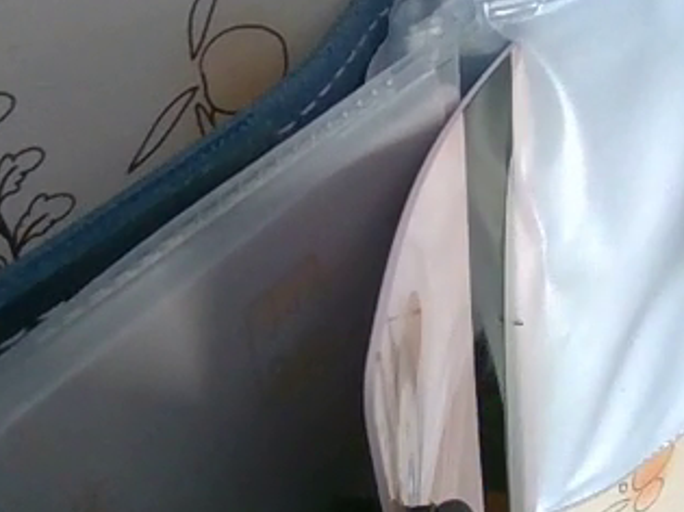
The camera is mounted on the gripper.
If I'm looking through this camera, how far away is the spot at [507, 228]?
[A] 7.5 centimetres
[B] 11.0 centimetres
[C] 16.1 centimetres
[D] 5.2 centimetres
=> [B] 11.0 centimetres
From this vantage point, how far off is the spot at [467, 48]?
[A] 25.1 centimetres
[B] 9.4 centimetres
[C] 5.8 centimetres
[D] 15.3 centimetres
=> [B] 9.4 centimetres
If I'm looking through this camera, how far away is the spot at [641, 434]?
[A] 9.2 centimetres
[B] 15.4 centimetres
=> [B] 15.4 centimetres
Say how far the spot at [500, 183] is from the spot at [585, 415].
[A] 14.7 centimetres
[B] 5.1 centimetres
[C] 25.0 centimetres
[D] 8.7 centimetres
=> [B] 5.1 centimetres
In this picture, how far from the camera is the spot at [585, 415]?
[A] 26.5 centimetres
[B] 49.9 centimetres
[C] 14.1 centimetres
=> [C] 14.1 centimetres
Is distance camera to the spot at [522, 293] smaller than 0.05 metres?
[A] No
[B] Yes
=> [A] No
